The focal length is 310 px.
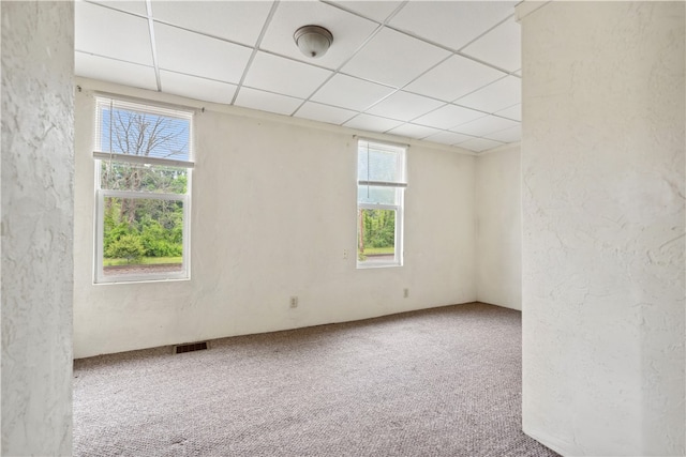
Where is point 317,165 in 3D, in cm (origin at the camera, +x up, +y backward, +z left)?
(76, -380, 30)

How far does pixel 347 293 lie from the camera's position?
3.98m

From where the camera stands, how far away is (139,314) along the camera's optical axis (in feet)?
9.75

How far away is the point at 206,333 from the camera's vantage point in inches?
127

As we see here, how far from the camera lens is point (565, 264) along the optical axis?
1.61 meters

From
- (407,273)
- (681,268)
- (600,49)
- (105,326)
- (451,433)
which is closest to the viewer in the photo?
(681,268)

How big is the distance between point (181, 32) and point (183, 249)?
1.96 metres

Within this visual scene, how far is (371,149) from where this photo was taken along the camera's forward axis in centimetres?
425

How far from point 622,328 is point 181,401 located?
2.55 metres

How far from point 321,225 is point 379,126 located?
1.43m

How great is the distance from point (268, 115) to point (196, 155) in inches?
35.2

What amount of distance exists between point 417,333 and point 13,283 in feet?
11.6

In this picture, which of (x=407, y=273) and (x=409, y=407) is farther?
(x=407, y=273)

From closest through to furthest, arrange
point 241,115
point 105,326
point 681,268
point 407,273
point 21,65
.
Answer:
point 21,65, point 681,268, point 105,326, point 241,115, point 407,273

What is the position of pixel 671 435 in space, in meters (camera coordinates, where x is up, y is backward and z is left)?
(-0.84, -1.27, -1.33)

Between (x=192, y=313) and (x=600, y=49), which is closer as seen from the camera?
(x=600, y=49)

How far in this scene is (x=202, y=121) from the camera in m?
3.21

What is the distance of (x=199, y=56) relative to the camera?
2340 millimetres

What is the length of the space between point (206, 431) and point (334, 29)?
2569 millimetres

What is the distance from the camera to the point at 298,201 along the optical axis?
3.69 m

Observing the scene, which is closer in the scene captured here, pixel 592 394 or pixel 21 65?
pixel 21 65

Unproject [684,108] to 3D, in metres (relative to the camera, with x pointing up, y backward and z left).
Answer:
(0.47, -1.23, -1.34)

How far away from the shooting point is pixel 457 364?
2.73m
